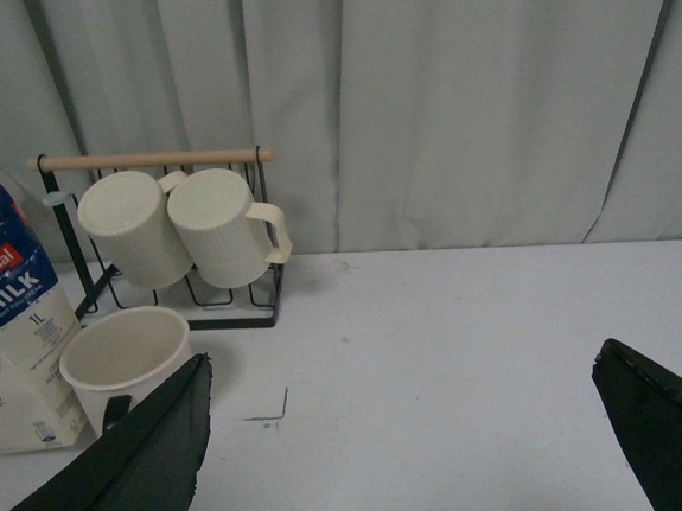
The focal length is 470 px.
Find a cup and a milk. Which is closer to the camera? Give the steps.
Cup: pixel (125, 345), depth: about 40.5 cm
Milk: pixel (8, 340), depth: about 31.5 cm
Compare the depths: 31.5 < 40.5
Answer: milk
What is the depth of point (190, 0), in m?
0.436
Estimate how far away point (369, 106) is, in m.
0.500
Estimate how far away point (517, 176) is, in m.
0.566
